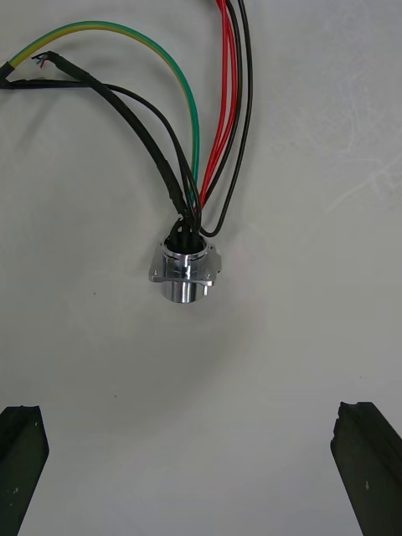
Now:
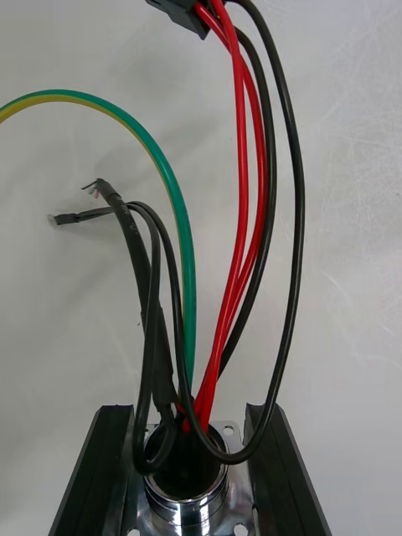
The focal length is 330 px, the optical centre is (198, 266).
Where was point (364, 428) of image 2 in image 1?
[297, 354]
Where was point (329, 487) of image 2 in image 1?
[277, 410]
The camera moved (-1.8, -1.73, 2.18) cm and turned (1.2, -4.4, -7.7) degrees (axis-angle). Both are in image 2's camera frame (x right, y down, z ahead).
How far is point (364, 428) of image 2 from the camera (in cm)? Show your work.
Same point in image 1: (297, 354)
Lens distortion: small
With the camera's turn undone = (297, 354) rotated by (-1.2, 4.4, 7.7) degrees = (312, 378)
Disparity in x = 312 - 364 = -52 px
Pixels from centre = 312 - 198 = 114 px
Depth = (focal length * move right - pixels from centre * move ahead) / disparity = (330 * (-1.8) - 114 * 2.18) / (-52) = (-594 - 248.52) / (-52) = -842.52 / (-52) = 16.2 cm
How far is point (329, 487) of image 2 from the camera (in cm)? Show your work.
Same point in image 1: (277, 410)
Lens distortion: small
With the camera's turn undone = (277, 410) rotated by (-1.2, 4.4, 7.7) degrees = (284, 433)
Disparity in y = 433 - 487 = -54 px
Pixels from centre = 433 - 266 = 167 px
Depth = (focal length * move down - pixels from centre * move ahead) / disparity = (330 * (-1.73) - 167 * 2.18) / (-54) = (-570.9 - 364.06) / (-54) = -934.96 / (-54) = 17.3 cm
